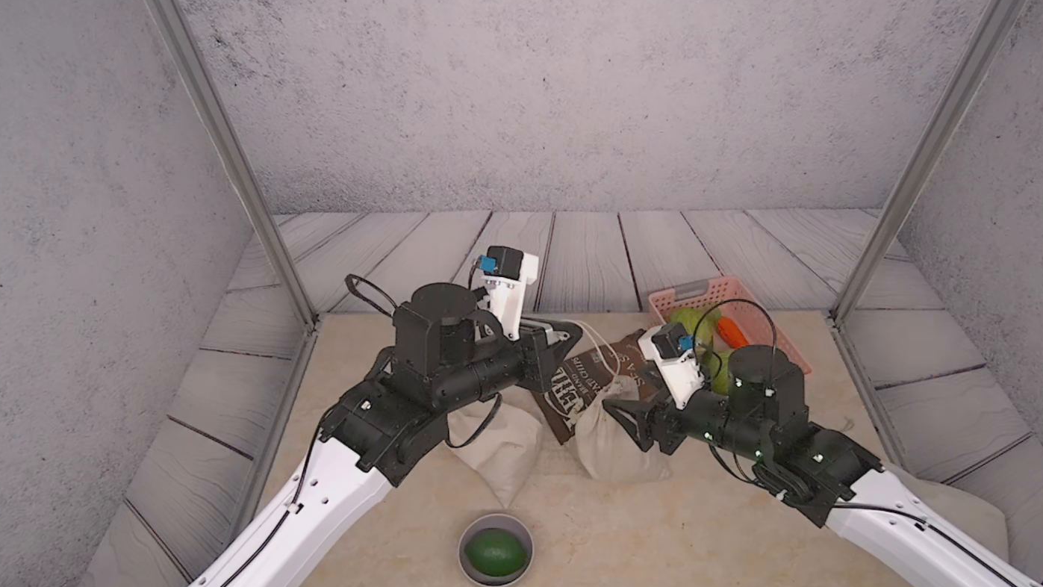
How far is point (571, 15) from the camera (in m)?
0.830
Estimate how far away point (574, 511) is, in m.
0.946
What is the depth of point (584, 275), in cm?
119.2
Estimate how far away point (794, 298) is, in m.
1.248
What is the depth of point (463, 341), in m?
0.491
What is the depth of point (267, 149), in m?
0.982
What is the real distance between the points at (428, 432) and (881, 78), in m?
0.912
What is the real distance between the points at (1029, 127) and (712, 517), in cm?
72.5
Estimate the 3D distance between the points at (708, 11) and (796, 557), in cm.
84.0
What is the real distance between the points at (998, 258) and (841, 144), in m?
0.307
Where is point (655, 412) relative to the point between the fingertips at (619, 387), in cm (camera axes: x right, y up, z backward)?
2.7, -2.3, 9.6
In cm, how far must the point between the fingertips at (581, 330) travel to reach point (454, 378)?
17.9
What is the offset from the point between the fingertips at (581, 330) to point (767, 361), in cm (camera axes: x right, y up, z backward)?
17.7, -3.4, 9.2
